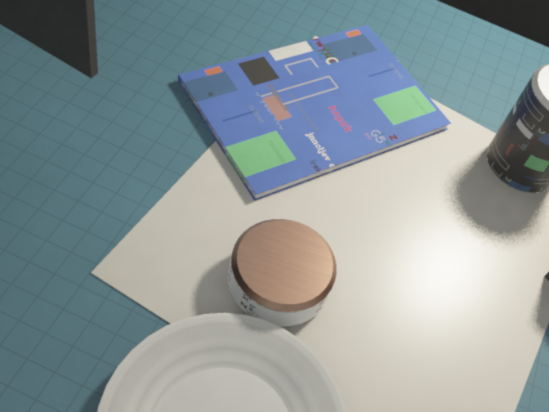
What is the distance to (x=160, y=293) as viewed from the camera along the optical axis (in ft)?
1.836

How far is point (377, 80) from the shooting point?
2.391ft

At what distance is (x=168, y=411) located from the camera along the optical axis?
0.502m

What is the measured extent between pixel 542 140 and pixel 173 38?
0.381m

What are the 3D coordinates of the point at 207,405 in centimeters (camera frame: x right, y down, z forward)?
(-4.8, 14.4, 50.9)

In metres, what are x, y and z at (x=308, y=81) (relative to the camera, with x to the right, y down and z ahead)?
(0.034, -0.126, 0.711)

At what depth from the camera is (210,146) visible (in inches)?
25.76

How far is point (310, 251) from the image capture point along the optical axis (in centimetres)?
56.3

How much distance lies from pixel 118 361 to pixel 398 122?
0.357m

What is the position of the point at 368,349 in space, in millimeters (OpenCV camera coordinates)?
(76, 115, 559)

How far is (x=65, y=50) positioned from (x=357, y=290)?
30.2 centimetres

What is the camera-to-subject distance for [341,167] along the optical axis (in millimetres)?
664

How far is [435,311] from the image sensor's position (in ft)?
1.934

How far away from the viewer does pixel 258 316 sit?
0.548 metres

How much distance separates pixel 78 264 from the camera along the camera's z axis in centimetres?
56.5
